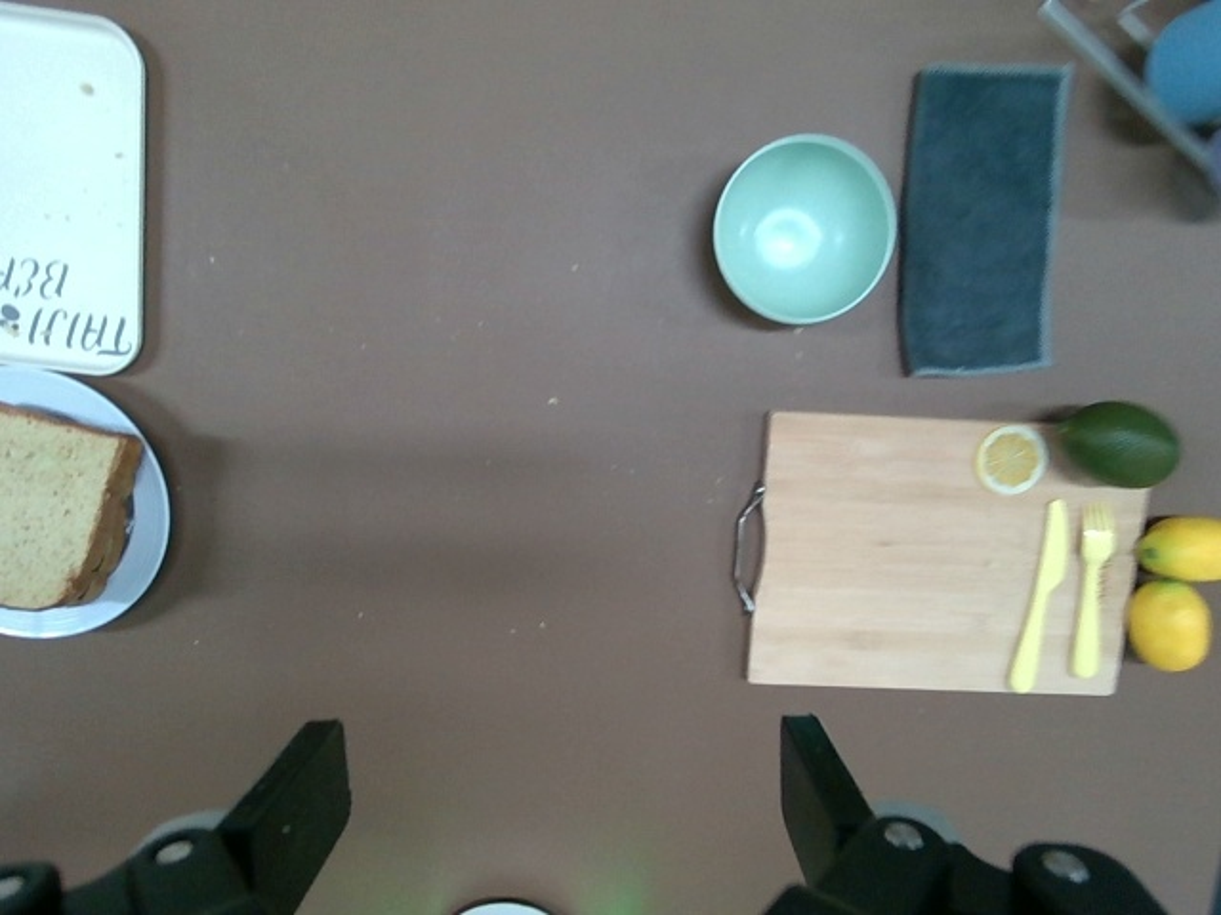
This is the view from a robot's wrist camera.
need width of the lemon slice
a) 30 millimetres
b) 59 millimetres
b) 59 millimetres
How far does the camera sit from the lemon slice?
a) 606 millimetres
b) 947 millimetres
a) 606 millimetres
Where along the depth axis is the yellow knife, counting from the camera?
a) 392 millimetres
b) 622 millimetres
b) 622 millimetres
